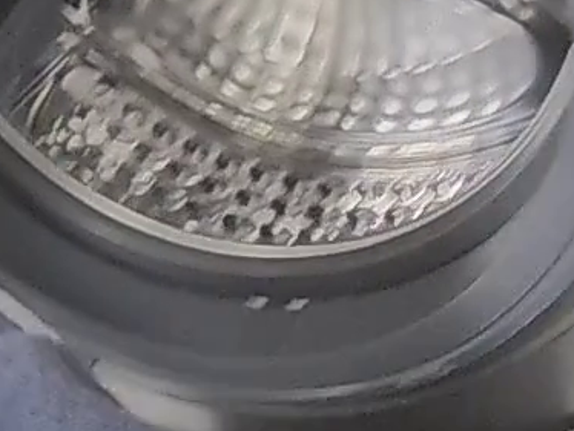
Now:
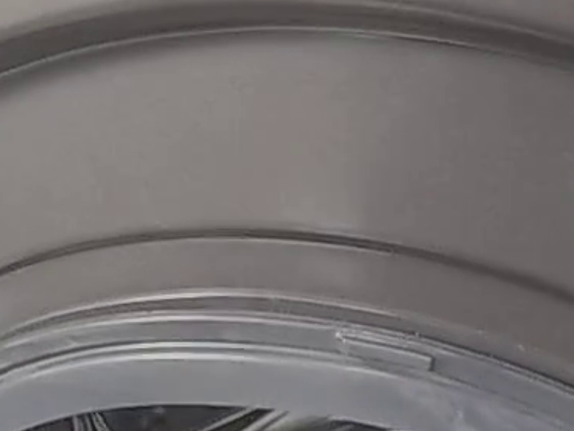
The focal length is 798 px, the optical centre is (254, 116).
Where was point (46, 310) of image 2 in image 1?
out of view
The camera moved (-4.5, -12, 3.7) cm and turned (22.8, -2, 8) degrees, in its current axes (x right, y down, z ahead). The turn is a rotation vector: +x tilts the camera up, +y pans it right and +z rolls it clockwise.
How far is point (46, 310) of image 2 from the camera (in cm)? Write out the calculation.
Same point in image 1: out of view, so can't triangulate
Depth ~ 19.2 cm
